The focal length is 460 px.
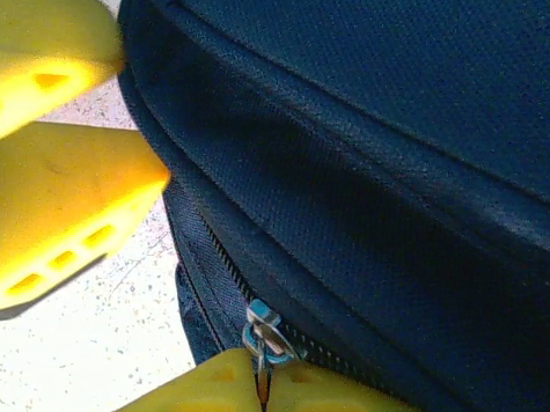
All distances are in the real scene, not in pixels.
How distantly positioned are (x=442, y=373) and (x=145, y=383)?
22.2 centimetres

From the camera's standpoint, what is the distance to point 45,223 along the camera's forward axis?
0.378 feet

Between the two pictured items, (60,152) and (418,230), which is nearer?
(418,230)

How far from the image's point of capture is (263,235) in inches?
3.14

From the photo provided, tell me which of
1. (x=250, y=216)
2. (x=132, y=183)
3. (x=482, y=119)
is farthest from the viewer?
(x=132, y=183)

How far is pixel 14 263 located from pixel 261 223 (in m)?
0.072

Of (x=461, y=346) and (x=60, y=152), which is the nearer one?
(x=461, y=346)

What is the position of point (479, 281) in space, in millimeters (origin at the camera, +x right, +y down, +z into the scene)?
(28, 10, 63)

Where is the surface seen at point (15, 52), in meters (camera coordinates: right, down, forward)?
(-0.037, -0.022, 0.063)

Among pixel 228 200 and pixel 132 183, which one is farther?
pixel 132 183

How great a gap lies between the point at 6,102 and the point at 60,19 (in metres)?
0.016

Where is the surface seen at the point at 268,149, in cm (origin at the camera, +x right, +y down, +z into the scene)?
(-0.1, -1.0, 7.9)

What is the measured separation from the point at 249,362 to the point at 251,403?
0.016m

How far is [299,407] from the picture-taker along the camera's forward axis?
0.068 m

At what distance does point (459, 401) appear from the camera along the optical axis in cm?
6.4

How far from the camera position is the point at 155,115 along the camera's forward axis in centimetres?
9.3

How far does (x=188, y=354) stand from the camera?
0.237 meters

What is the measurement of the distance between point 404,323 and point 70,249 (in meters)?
0.092

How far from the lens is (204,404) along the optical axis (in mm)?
70

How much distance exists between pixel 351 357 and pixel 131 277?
0.698 feet

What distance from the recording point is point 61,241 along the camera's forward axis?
0.114m

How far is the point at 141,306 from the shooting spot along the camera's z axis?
258mm

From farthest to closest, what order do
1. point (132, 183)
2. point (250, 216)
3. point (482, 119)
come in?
point (132, 183) > point (250, 216) > point (482, 119)
